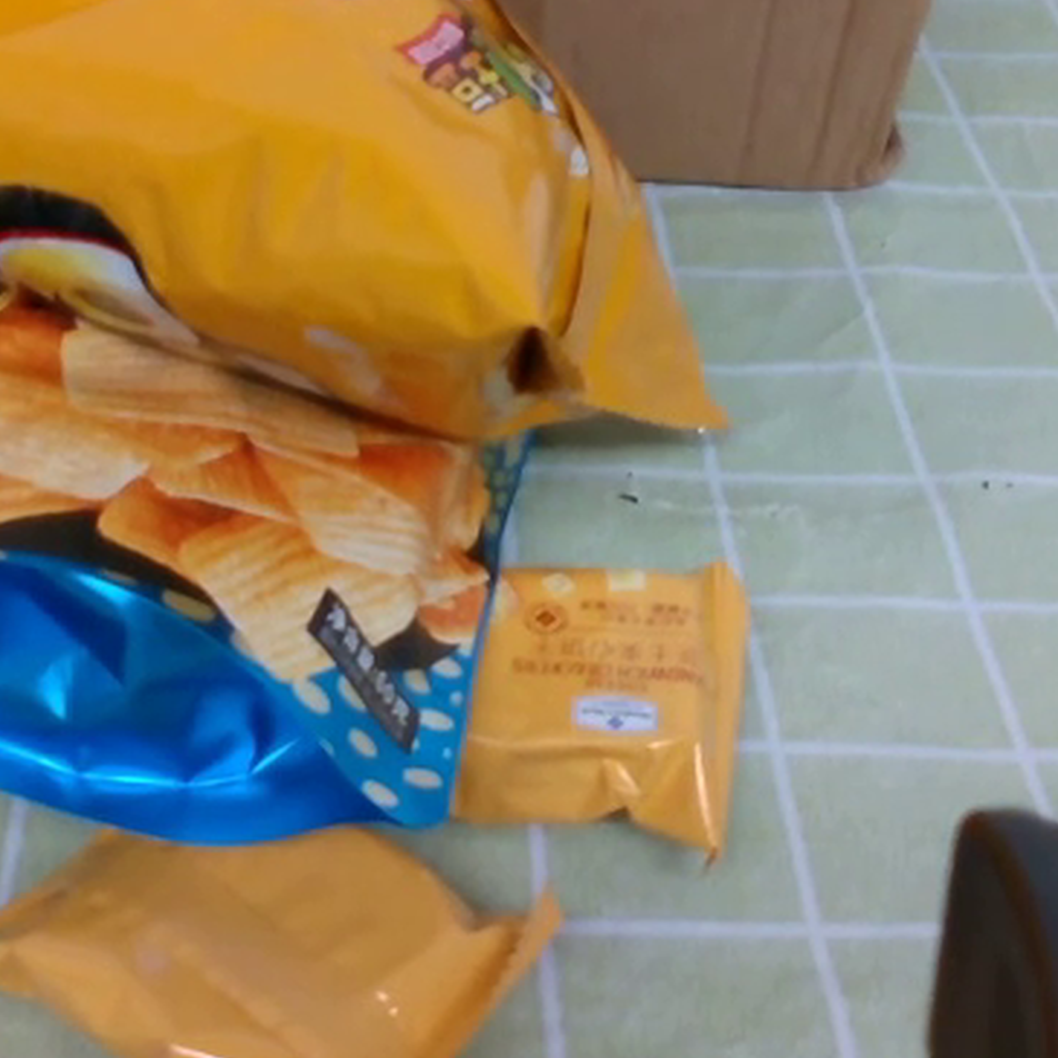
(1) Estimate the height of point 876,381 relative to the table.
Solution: 0 centimetres
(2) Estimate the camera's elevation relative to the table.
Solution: 26 centimetres
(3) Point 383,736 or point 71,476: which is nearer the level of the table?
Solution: point 383,736
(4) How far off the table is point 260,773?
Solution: 3 centimetres
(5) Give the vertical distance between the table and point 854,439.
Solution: 0 centimetres
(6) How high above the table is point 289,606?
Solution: 6 centimetres
